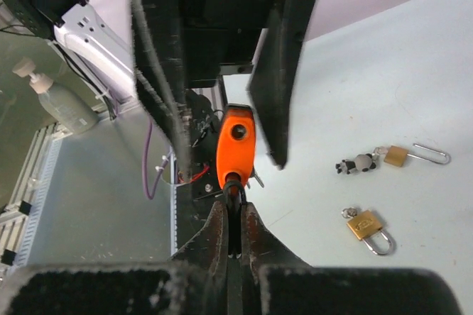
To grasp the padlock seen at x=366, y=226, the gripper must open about 38 millimeters.
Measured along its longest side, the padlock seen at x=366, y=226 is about 79 millimeters.
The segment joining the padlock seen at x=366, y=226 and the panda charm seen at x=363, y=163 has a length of 105 millimeters.
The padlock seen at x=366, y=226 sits 420 millimeters from the camera.
